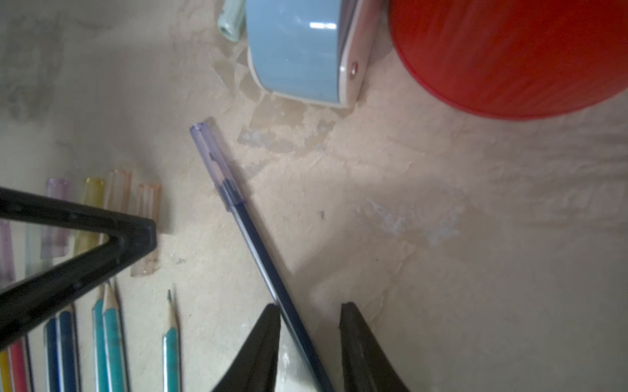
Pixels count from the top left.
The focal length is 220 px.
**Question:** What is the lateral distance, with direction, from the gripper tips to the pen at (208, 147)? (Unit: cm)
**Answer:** left by 5.7 centimetres

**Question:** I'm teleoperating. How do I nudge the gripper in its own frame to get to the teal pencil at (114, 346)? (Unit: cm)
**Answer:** left by 11.1 centimetres, then down by 3.9 centimetres, then forward by 1.2 centimetres

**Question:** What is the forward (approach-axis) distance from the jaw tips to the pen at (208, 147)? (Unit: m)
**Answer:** 0.056 metres

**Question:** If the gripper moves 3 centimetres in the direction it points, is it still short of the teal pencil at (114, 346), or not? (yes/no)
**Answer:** no

